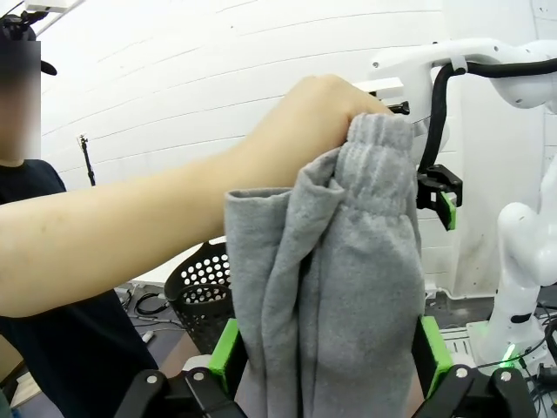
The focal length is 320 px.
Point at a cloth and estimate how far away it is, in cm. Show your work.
Pixel: (329, 295)
Endpoints: (231, 276), (420, 263)
Span in pixels = sqrt((420 - 231)^2 + (276 - 263)^2) = 189 px
Real span: about 7.4 cm
Depth = focal length * real span / span in pixels = 320 * 7.4 / 189 = 12.5 cm
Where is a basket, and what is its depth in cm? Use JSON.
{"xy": [200, 291], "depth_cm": 70.5}
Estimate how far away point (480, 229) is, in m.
1.605
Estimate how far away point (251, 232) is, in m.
0.113
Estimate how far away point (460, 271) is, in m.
1.731
